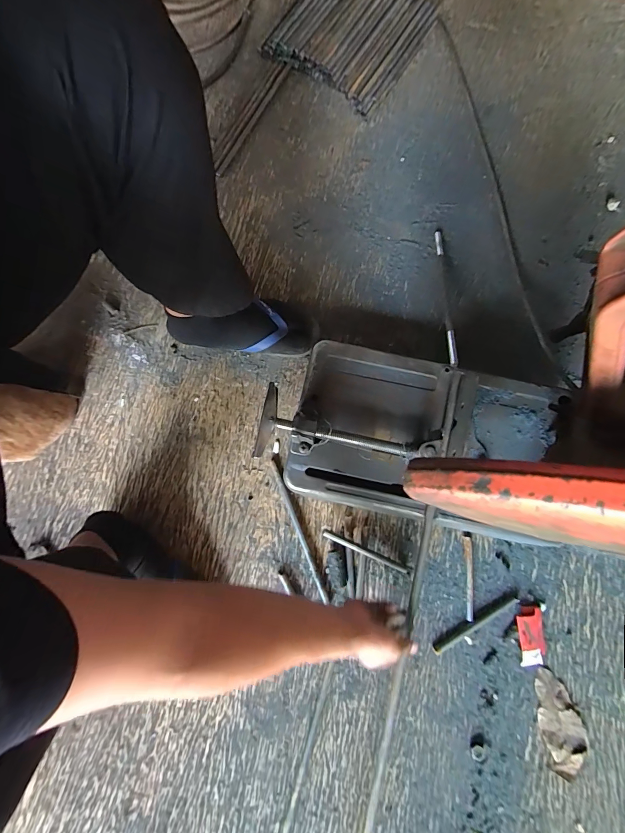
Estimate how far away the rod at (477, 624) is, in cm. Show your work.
Endpoints: (432, 650), (517, 595)
Actual span ≈ 16.3 cm
Span in the image = √((517 − 432)² + (650 − 595)²) = 101 px
Focal length ≈ 350 px
Distance from the camera = focal length × actual span / span in the image = 350 × 16.3 / 101 = 56.5 cm
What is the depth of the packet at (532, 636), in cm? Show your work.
Endpoints: (527, 605), (534, 667)
Actual span ≈ 9.9 cm
Span in the image = √((534 − 527)² + (667 − 605)²) = 62 px
Distance from the camera = focal length × actual span / span in the image = 350 × 9.9 / 62 = 55.9 cm
